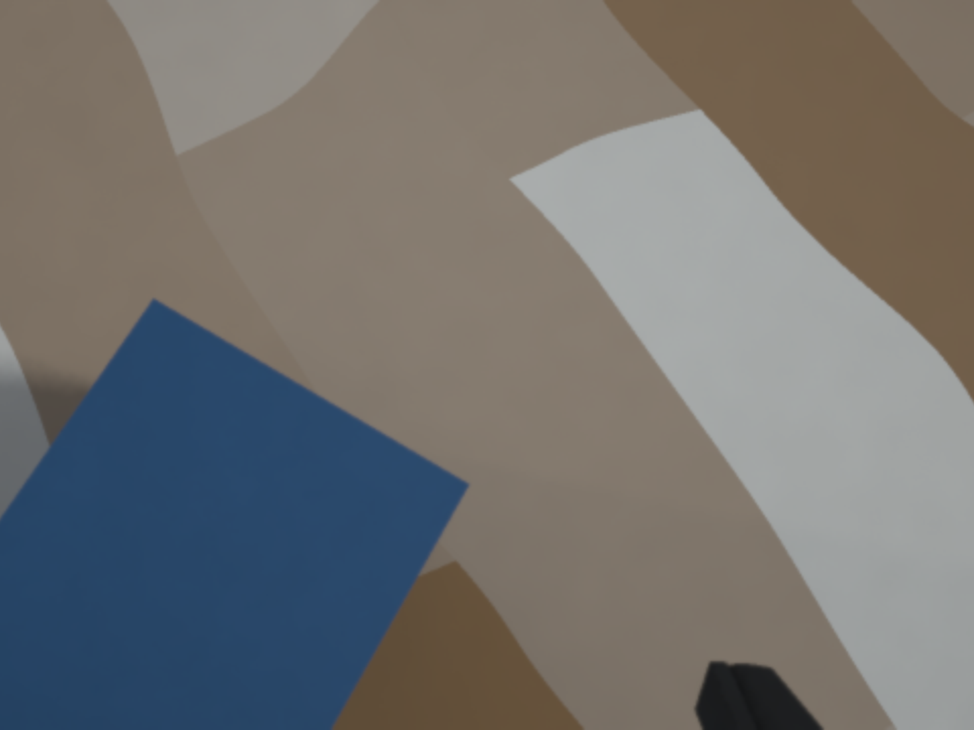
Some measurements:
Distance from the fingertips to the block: 23 mm.
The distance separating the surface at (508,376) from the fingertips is 90 mm.
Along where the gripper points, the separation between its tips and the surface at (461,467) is 70 mm.
